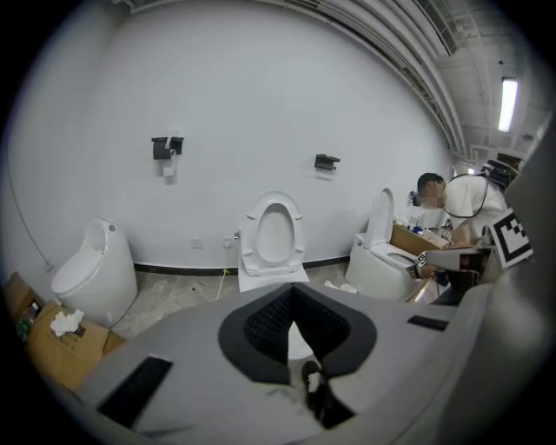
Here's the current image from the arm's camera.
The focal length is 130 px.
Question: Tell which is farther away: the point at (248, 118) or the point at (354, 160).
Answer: point at (354, 160)

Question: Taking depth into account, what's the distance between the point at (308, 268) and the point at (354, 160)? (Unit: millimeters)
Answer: 1156

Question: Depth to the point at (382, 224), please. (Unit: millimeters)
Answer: 1063

